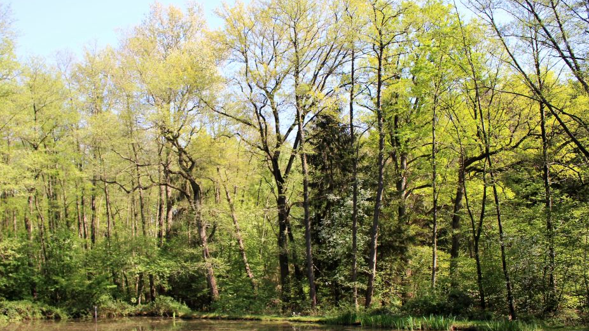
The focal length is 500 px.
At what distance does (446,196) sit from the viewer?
73.3 ft

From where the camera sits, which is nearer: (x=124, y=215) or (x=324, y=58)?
(x=324, y=58)

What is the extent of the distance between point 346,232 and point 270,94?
6598mm

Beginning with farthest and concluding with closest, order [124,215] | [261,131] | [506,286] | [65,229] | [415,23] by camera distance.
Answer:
[124,215]
[65,229]
[261,131]
[415,23]
[506,286]

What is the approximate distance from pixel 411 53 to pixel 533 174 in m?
6.27

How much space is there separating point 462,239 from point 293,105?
1030cm

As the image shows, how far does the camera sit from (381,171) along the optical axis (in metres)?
18.0

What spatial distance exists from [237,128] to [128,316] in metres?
10.5

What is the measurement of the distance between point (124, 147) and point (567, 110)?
18782 mm

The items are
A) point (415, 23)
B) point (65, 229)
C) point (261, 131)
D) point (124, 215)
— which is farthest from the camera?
point (124, 215)

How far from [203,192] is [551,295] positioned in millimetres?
21146

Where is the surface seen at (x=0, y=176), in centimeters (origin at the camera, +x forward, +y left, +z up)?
(2111, 1291, -50)

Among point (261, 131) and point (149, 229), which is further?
point (149, 229)

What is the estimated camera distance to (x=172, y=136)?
2216 cm

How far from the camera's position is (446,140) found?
1932cm

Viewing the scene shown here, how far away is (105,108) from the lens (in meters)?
26.6

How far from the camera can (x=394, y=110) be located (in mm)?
18919

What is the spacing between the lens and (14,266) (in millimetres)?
23889

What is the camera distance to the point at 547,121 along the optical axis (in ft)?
65.7

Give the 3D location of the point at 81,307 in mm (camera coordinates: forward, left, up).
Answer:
(23120, 10240, -6837)

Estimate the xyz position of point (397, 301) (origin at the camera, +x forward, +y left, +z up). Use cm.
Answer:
(1790, -368, -487)

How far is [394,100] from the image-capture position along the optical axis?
19293 millimetres
